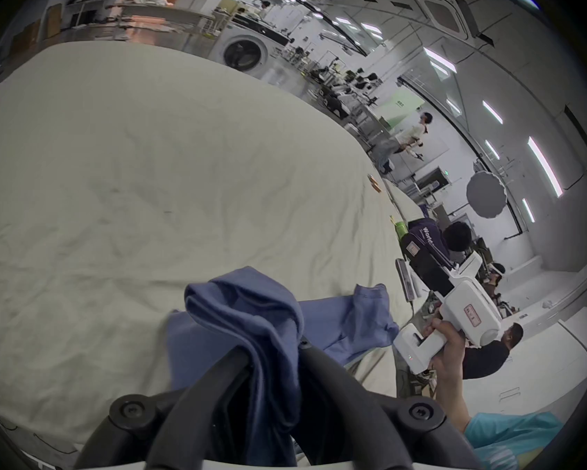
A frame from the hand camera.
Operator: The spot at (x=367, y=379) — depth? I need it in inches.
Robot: Approx. 16.3 inches.
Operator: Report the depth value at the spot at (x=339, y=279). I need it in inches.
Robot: Approx. 16.1 inches.
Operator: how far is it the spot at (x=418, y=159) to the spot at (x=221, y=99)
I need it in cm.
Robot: Approx. 517.3 centimeters.
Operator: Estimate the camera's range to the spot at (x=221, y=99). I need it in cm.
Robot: Approx. 46.2 centimeters.
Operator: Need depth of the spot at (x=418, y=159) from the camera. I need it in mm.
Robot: Approx. 4098 millimeters.
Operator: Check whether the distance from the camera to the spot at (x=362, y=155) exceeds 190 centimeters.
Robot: Nope.
